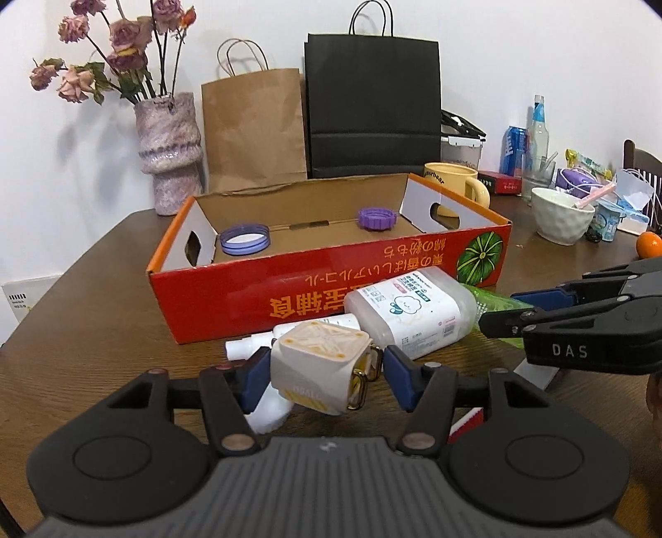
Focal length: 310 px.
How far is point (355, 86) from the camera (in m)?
0.47
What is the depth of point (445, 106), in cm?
60.0
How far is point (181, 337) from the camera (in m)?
0.23
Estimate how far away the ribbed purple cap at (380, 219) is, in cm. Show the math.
True span ≈ 5.5 cm
Edges: (357, 219), (396, 219)
Apparent span = 396 − 357 = 39 px
Distance = focal length × true span ÷ apparent span = 310 × 5.5 ÷ 39 = 43.7 cm
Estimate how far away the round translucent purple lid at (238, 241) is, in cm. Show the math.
True span ≈ 6.6 cm
Edges: (220, 246), (269, 233)
Apparent span = √((269 − 220)² + (246 − 233)²) = 51 px
Distance = focal length × true span ÷ apparent span = 310 × 6.6 ÷ 51 = 40.1 cm
